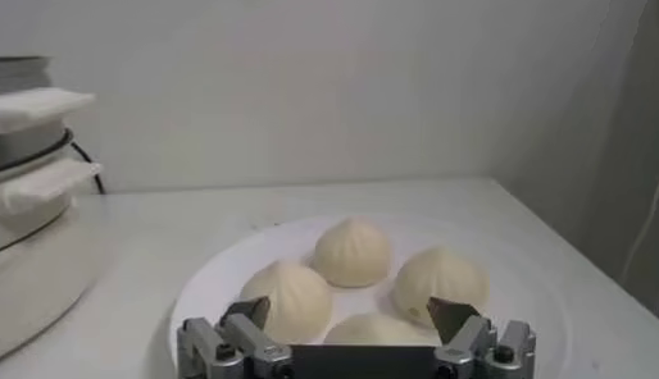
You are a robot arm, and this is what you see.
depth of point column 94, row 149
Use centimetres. Approx. 65.3 centimetres.
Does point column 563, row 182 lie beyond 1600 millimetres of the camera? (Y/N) N.
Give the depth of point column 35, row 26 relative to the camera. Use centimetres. Approx. 59.5 centimetres.
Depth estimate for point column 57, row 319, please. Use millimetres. Approx. 376 millimetres.
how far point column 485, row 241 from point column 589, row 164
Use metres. Approx. 0.379 metres.
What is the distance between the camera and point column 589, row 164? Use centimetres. Approx. 69.7 centimetres.
